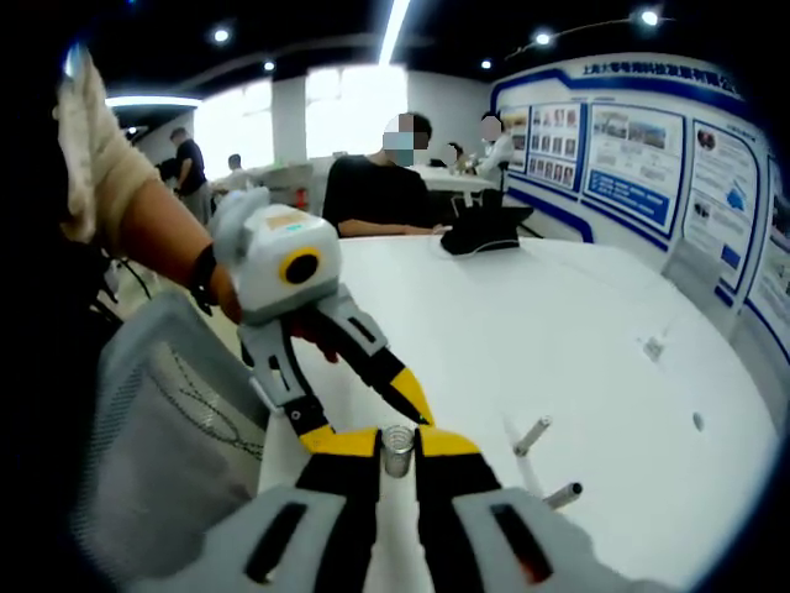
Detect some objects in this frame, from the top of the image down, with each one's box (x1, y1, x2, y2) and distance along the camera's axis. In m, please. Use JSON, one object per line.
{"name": "blue white wall poster", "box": [526, 103, 581, 190], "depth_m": 2.323}
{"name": "blue white wall poster", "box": [501, 107, 528, 172], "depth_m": 2.951}
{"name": "black wristband", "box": [189, 245, 217, 315], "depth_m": 0.196}
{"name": "metal cylindrical rod", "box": [514, 416, 552, 456], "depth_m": 0.198}
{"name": "metal cylindrical rod", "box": [543, 483, 583, 510], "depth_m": 0.121}

